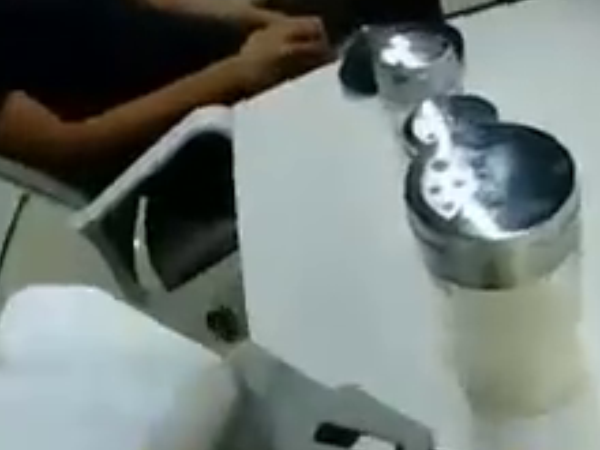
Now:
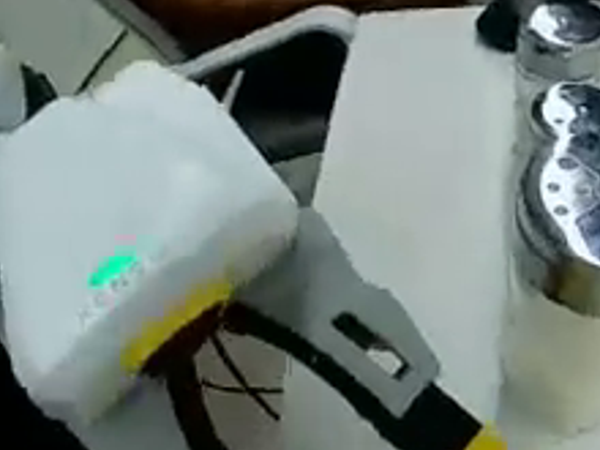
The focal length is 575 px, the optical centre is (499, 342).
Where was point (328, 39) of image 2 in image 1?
[212, 138]
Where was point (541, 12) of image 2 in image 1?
[390, 45]
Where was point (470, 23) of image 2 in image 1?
[334, 78]
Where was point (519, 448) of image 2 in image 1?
[502, 437]
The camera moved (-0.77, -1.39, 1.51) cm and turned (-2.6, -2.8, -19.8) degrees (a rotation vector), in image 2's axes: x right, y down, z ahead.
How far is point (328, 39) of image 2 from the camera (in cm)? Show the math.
Match in image 1: (212, 138)
Lens distortion: too large to triangulate
Depth ≈ 57.2 cm
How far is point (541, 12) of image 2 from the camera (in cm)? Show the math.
Match in image 1: (390, 45)
Lens distortion: too large to triangulate
Depth ≈ 26.2 cm
